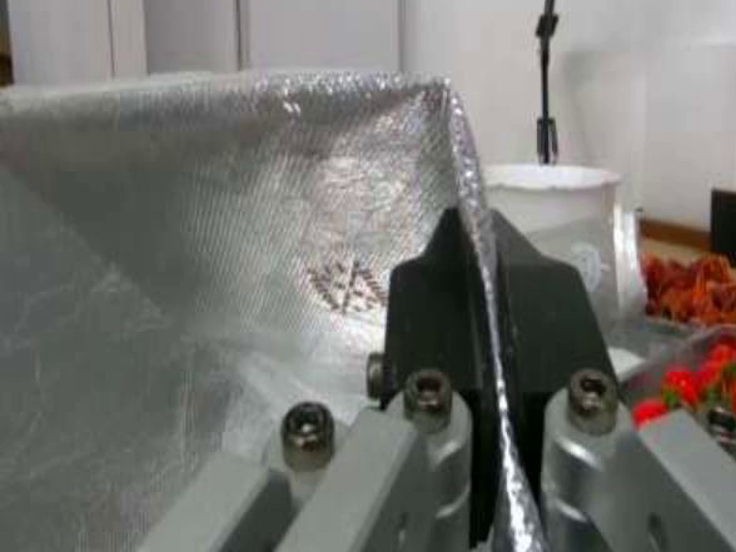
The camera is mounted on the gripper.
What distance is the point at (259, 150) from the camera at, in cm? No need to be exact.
Roughly 18 cm.
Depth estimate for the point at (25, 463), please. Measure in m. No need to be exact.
The camera is 0.21 m from the point at (25, 463).
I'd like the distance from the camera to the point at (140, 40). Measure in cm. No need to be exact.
Approximately 101 cm.
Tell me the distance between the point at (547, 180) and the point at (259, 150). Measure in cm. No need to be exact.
About 78 cm.
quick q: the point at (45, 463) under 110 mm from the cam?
no
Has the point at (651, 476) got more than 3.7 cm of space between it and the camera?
yes
